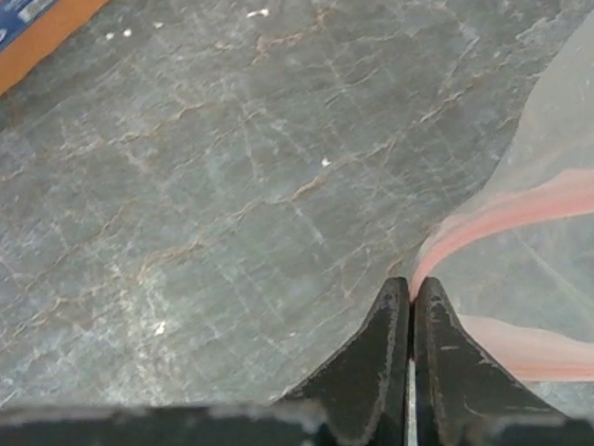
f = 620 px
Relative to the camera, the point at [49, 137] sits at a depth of 291 mm.
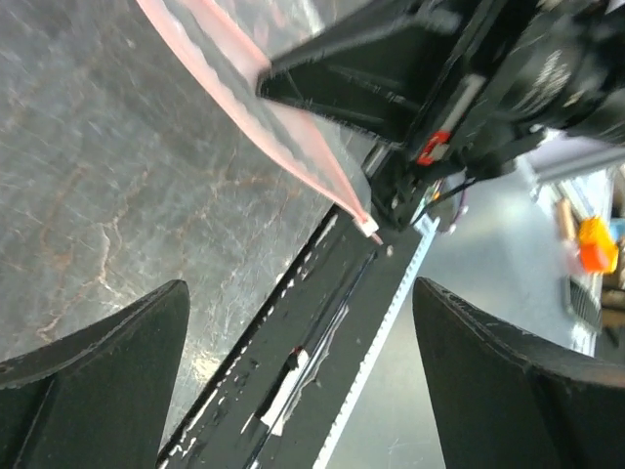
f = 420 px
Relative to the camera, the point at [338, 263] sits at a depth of 424 mm.
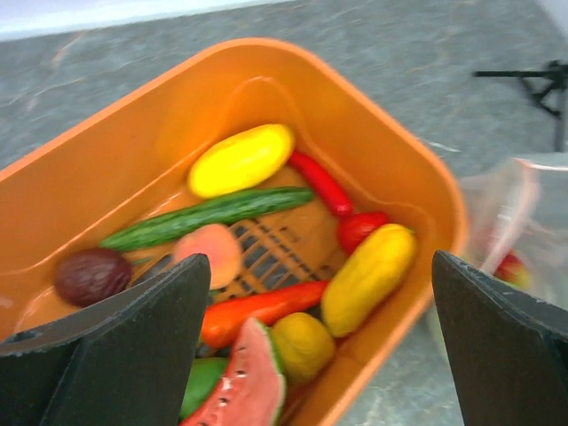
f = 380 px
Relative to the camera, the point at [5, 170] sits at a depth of 286 mm.
